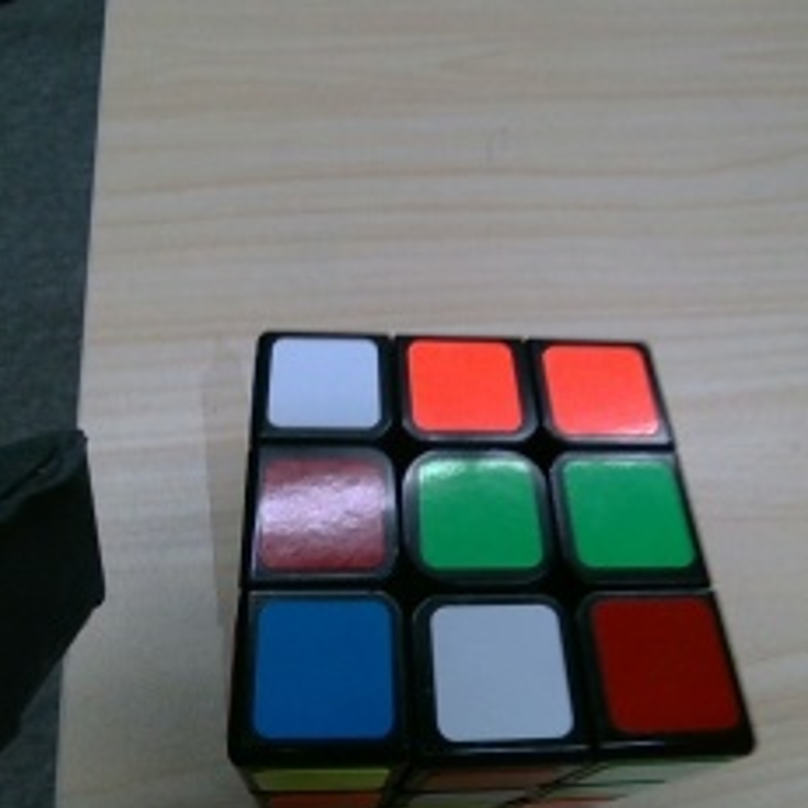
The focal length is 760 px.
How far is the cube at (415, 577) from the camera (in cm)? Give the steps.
Physical size: about 5.5 cm
Opposite edges: (239, 577), (708, 577)
Size in pixels = 708 - 239 = 469 px
Depth = focal length * physical size / size in pixels = 760 * 5.5 / 469 = 8.9 cm
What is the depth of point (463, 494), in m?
0.09
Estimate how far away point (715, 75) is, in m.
0.25
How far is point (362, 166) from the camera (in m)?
0.21
